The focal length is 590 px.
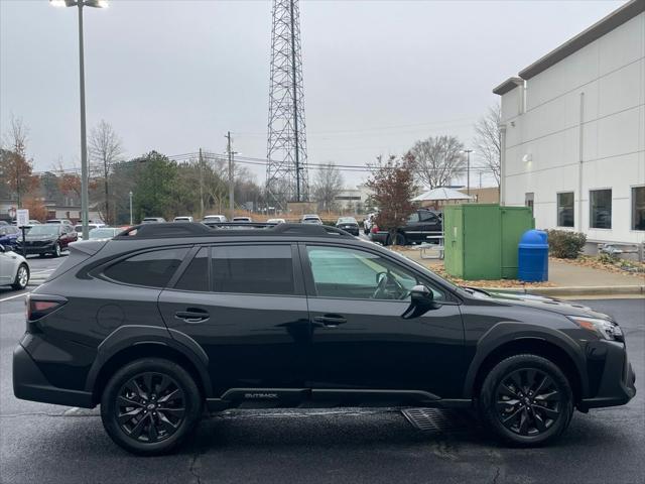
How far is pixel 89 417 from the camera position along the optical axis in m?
5.37

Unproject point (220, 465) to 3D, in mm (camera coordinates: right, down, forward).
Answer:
(-743, 1621, 4250)

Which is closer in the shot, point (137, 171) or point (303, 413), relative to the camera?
point (303, 413)

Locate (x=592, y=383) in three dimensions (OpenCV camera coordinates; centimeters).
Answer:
(207, 109, 450)

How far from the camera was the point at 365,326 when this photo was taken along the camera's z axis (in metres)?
4.35

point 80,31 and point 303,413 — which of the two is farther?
point 80,31

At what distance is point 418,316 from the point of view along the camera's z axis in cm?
440

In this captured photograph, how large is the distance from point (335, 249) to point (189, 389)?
5.02 feet

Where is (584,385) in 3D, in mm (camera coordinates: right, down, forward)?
(2007, 1102, 4492)

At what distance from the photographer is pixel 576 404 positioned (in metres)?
4.58

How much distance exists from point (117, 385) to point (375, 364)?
190cm

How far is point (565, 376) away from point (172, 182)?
61.5m

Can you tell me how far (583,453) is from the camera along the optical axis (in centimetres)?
445

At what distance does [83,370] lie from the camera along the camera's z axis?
4.30m

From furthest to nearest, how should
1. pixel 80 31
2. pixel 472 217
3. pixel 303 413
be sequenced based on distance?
pixel 80 31 → pixel 472 217 → pixel 303 413

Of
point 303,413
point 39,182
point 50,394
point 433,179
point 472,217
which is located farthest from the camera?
point 433,179

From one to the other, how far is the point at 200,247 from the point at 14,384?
171 centimetres

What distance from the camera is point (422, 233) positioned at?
1052 inches

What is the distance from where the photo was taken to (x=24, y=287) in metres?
15.0

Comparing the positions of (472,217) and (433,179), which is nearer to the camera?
(472,217)

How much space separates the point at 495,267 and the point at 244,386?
10635 millimetres

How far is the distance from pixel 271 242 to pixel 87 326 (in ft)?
4.92

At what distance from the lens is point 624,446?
180 inches
